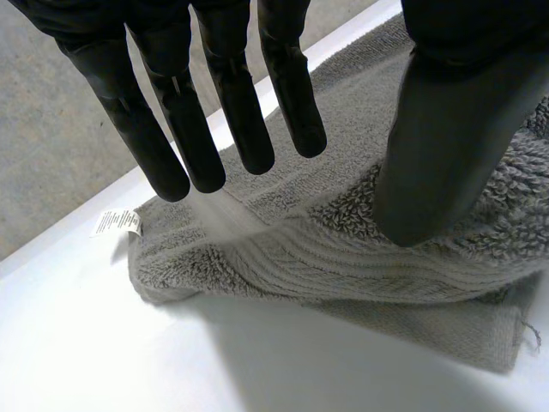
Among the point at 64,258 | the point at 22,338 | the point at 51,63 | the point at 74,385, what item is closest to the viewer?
the point at 74,385

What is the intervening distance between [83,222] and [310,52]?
56.0 centimetres

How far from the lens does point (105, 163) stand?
0.65 metres

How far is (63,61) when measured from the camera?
57.7cm

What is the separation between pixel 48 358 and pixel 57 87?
485mm

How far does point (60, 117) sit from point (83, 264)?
0.34 m

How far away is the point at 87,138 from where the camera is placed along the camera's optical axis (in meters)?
0.62

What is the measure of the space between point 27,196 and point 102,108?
0.689ft

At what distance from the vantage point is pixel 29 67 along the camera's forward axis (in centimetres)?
55.8

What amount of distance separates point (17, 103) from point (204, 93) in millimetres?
324

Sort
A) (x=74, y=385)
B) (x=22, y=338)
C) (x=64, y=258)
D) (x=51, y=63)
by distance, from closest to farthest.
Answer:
(x=74, y=385) < (x=22, y=338) < (x=64, y=258) < (x=51, y=63)

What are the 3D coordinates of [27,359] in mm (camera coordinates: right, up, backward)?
(-229, -139, -307)

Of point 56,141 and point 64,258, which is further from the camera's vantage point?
point 56,141

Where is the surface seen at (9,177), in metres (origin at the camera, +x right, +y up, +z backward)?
(-0.467, 0.056, -0.586)

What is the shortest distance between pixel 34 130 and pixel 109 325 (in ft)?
1.57

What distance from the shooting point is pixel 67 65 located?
581mm

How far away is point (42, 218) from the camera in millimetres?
624

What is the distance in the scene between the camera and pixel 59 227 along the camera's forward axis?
0.60 metres

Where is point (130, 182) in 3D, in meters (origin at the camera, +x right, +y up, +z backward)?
(-0.258, 0.047, -0.600)

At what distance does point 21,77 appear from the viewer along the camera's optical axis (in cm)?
55.8

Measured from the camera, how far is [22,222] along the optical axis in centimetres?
61.3
